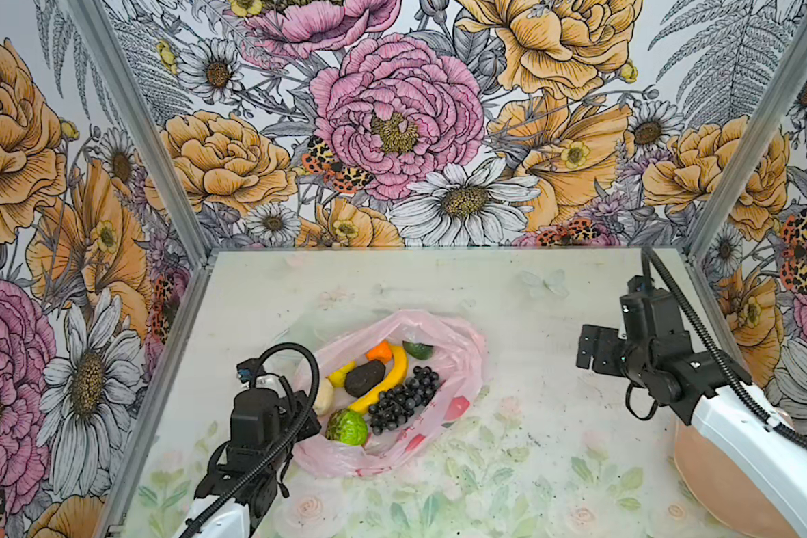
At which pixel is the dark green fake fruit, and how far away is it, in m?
(422, 351), 1.011 m
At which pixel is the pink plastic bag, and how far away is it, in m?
(464, 364), 0.957 m
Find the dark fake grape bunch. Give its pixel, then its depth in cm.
(392, 408), 93.0 cm
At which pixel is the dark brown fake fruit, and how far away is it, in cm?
(362, 377), 96.5 cm
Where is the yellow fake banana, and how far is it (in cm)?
(401, 359), 101.8 cm
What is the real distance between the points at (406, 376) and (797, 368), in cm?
72.0
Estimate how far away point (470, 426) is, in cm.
95.6
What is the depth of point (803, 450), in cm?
47.9
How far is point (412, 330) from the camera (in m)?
1.003
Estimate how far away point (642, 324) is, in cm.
63.8
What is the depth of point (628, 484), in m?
0.887
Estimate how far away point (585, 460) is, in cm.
91.6
